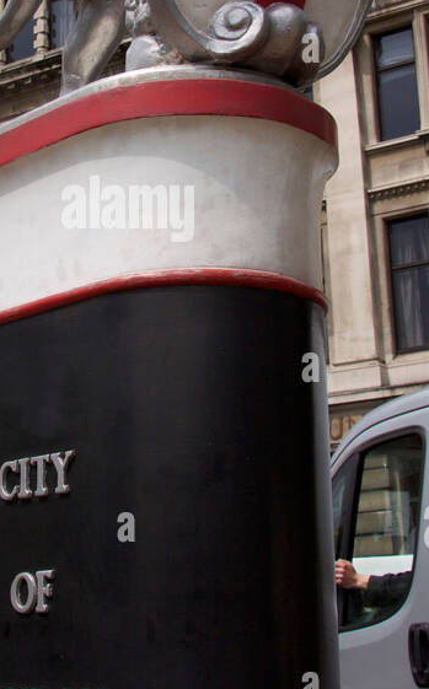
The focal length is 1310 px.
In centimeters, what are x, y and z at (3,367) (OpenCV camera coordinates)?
(-44, 5, 268)

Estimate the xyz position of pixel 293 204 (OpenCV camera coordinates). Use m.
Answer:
(0.15, -0.28, 2.57)

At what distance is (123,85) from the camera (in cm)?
253

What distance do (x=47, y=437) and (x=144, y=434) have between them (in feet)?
0.83

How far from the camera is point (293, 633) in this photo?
236 centimetres

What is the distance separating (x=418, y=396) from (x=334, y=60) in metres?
2.87

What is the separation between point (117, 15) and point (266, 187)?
3.10ft

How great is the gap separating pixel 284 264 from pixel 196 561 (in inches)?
23.6

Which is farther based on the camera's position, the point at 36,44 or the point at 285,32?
the point at 36,44

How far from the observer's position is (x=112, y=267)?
97.8 inches

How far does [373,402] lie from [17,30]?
705 inches

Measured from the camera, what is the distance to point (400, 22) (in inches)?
896

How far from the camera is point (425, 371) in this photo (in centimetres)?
2098

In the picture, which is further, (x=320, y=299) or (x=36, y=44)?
(x=36, y=44)

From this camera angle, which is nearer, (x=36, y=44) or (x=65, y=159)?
(x=65, y=159)

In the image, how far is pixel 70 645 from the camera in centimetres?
240

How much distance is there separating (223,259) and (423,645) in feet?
10.3

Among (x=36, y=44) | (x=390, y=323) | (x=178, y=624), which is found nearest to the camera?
(x=178, y=624)

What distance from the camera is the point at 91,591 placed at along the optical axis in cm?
239

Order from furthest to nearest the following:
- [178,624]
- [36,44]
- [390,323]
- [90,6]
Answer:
1. [36,44]
2. [390,323]
3. [90,6]
4. [178,624]

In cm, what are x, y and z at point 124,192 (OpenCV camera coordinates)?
(-17, -30, 252)

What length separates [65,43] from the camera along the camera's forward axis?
343 cm

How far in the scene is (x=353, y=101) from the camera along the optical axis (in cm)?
2278
